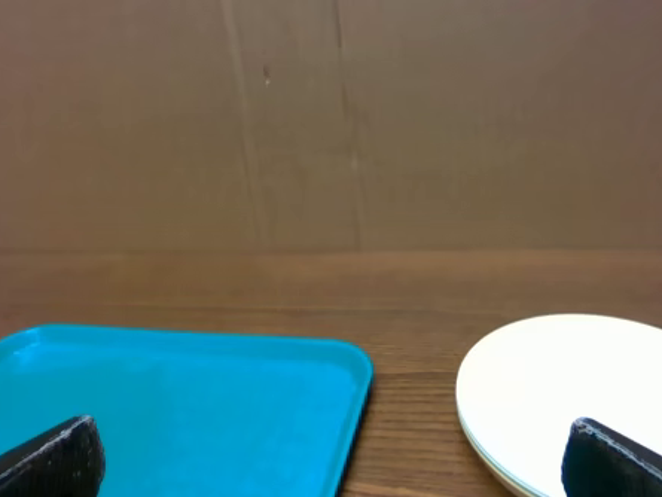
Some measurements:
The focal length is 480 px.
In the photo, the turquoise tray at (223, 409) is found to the left of the gripper.
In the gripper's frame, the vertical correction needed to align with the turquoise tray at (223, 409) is 7.7 inches down.
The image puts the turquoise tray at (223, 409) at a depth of 15.2 inches.
